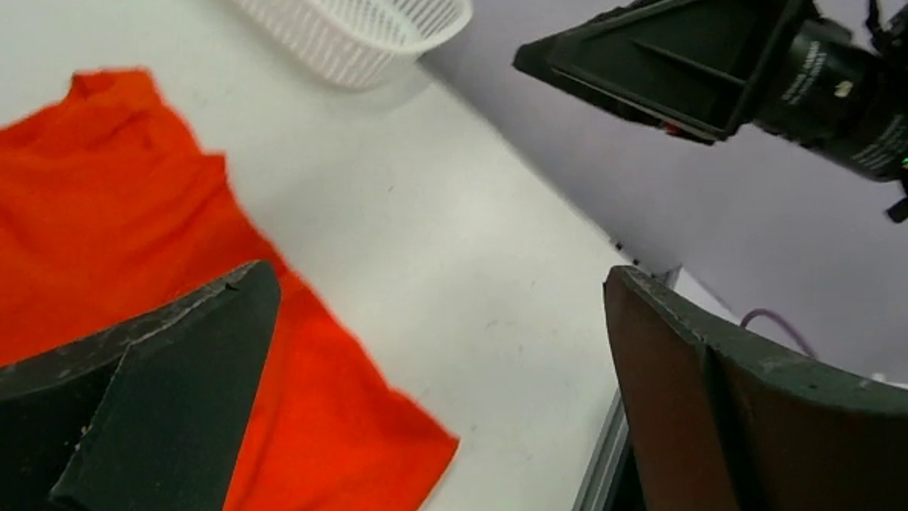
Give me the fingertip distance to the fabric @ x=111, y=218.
It measures 34.9 cm.
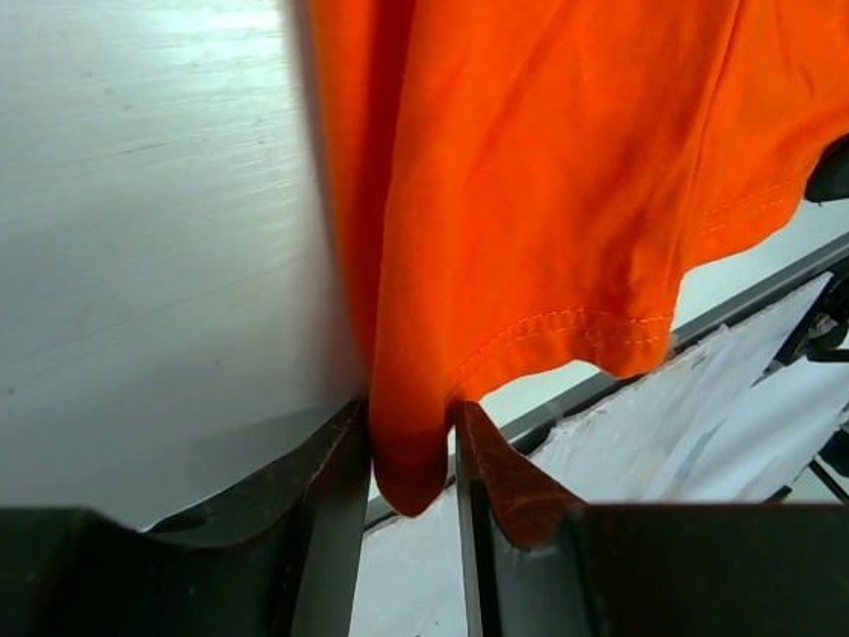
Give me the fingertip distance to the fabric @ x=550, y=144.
It measures 7.1 cm.
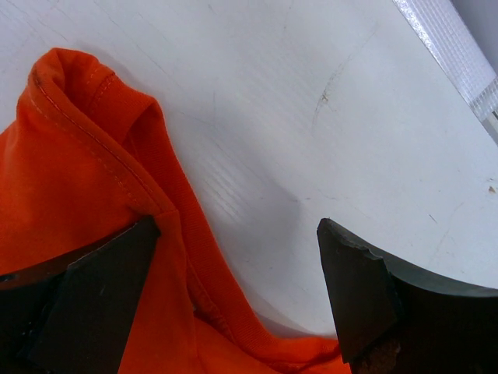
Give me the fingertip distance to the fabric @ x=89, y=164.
It measures 7.0 cm.
